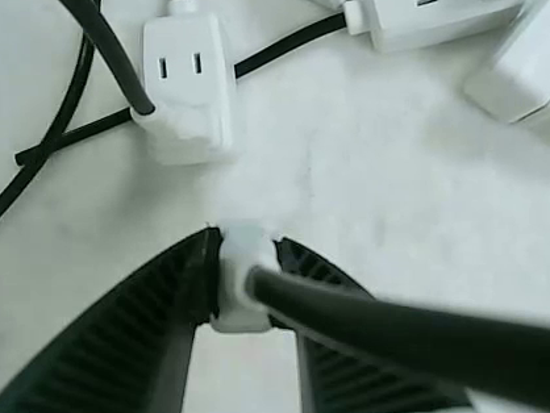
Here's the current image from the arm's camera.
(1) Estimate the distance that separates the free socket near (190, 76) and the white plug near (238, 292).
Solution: 9.5 centimetres
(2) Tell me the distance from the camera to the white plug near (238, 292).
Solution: 12.3 centimetres
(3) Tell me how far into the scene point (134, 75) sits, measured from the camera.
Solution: 13.8 centimetres
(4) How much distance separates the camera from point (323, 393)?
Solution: 8.9 centimetres
